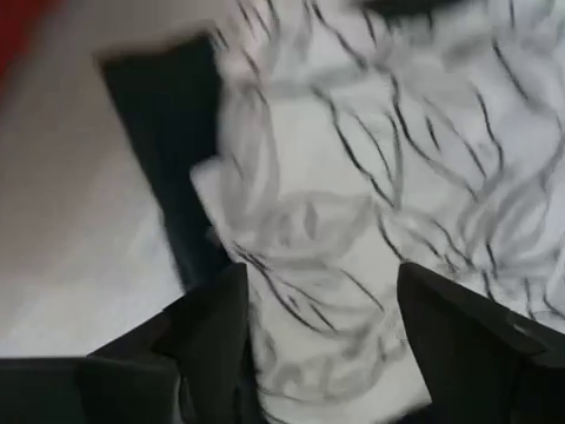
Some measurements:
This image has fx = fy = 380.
Measure how much further back the spot at [144, 290] is relative to the spot at [449, 391]. [inches] Digits only.
Answer: 6.3
Tell me the distance from the camera to the spot at [144, 39]. [inches] Digits only.
Answer: 9.7
From the camera's point of view, is the spot at [34, 108] more than 4 inches away?
Answer: yes
If I drew a straight line from the spot at [353, 383] to the spot at [449, 391], how long would it be in inches? Digits only.
Answer: 6.6
Please compute the straight-line distance between the spot at [144, 39] and the spot at [34, 108]. [inches] Digits only.
Answer: 3.2
Give the 3D distance separating the spot at [144, 290] and the spot at [397, 185]. [inches] Digits only.
Answer: 6.8
the depth at the spot at [397, 185] in inches? Digits only.
Answer: 9.5
